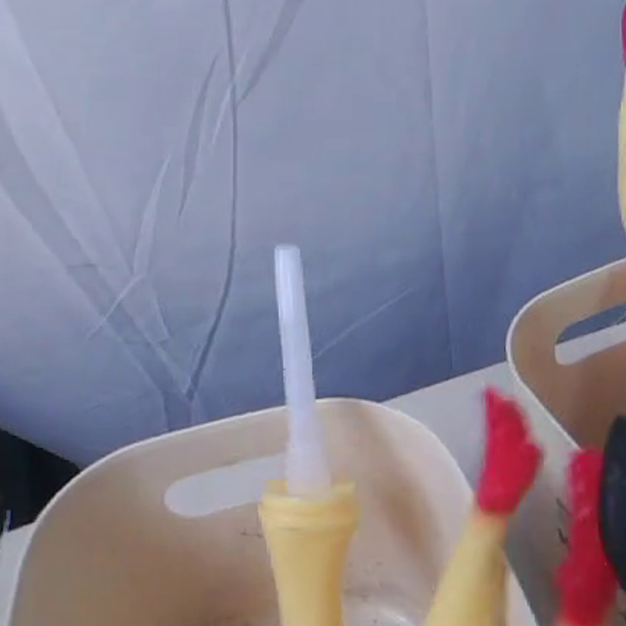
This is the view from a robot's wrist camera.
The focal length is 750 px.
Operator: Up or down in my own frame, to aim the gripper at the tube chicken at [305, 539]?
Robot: Down
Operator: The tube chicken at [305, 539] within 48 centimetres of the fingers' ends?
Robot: Yep
